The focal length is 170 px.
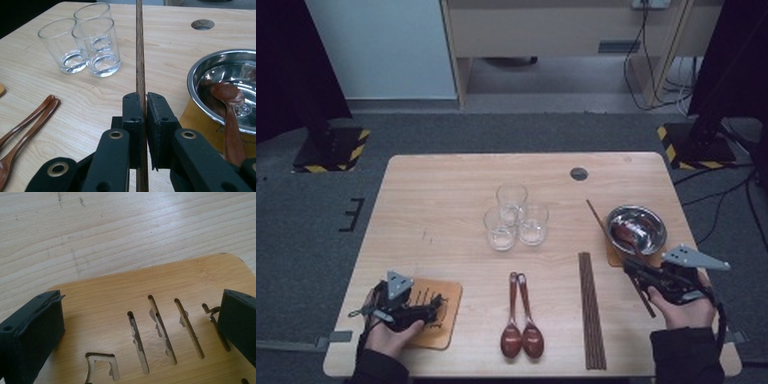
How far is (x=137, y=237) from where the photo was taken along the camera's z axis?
0.148m

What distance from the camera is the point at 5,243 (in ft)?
0.465

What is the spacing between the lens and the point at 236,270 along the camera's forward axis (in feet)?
0.401

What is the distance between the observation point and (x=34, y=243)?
14.2 centimetres

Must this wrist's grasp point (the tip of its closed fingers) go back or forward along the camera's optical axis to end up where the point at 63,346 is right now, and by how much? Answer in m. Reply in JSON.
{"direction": "back", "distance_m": 0.020}

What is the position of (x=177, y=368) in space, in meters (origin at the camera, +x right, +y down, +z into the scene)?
(0.026, 0.041, 0.089)

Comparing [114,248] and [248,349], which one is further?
[114,248]

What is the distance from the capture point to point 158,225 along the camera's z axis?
6.15 inches

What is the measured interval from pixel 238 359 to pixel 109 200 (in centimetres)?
16.8

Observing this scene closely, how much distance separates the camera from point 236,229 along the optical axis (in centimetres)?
15.5

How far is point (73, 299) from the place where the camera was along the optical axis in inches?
4.26

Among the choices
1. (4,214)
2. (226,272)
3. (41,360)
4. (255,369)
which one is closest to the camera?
(41,360)

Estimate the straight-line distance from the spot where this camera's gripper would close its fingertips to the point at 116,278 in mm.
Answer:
20

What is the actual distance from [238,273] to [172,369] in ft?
0.263

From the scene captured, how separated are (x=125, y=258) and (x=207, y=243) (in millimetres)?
70

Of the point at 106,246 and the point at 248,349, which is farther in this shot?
the point at 106,246

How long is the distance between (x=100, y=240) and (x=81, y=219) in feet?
0.109

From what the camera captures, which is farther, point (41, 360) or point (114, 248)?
point (114, 248)

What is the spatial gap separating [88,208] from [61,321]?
0.409 ft

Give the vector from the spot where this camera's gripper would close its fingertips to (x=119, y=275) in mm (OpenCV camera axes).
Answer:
(-12, -16, 4)

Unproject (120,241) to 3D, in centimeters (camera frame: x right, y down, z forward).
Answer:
(-0.6, -3.9, 14.5)

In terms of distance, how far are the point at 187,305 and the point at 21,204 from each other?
0.597 feet

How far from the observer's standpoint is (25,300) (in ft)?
0.380

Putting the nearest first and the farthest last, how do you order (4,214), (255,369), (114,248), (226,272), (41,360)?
(41,360) < (255,369) < (226,272) < (114,248) < (4,214)

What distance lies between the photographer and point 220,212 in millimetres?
167

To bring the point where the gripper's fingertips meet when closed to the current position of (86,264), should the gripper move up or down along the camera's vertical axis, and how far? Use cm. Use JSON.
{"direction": "up", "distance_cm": 2.6}

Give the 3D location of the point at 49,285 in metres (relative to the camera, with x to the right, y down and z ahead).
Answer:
(-0.057, -0.002, 0.122)
